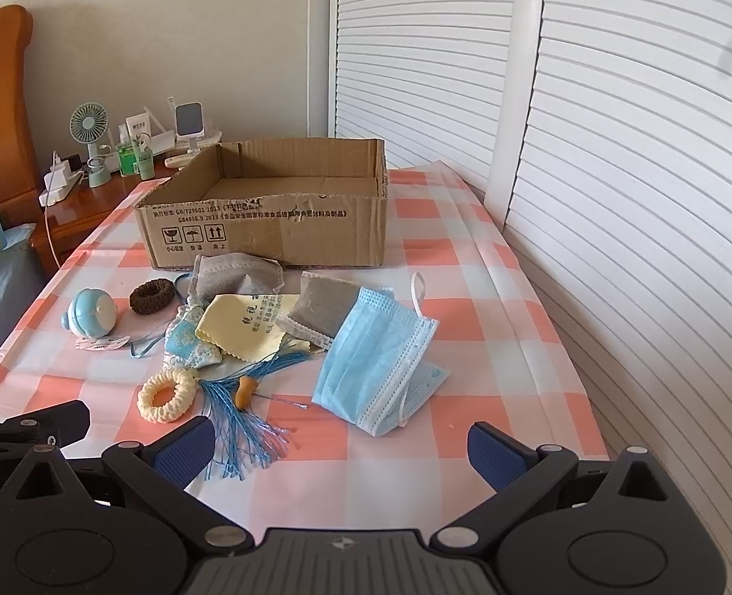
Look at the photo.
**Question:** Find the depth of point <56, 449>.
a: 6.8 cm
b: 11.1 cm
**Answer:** a

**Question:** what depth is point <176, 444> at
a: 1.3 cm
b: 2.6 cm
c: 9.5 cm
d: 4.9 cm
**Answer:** c

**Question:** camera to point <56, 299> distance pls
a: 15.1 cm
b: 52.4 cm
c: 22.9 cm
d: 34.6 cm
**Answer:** d

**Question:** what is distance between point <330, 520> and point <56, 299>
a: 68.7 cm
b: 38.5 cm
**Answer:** b

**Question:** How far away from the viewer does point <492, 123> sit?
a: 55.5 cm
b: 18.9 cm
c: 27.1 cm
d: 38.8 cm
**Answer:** a

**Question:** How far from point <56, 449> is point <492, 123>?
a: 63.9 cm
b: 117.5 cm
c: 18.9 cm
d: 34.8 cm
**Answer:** a

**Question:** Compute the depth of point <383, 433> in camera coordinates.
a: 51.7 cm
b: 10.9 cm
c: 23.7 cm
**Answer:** c

